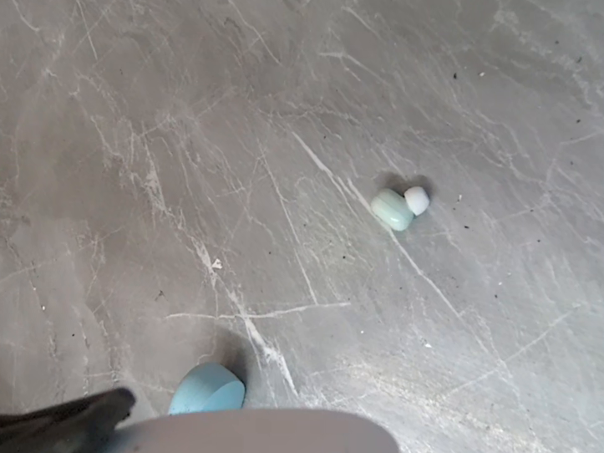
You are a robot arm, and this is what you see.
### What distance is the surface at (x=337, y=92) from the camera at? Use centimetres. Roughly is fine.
I'd estimate 29 centimetres.

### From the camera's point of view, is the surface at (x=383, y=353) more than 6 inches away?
yes

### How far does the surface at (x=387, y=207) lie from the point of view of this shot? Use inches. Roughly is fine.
Looks like 10 inches.

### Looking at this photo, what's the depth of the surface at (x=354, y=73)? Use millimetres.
Looks like 281 millimetres.

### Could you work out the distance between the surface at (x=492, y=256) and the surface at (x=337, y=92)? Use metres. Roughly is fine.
Around 0.11 metres.

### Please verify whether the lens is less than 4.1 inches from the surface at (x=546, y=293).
no

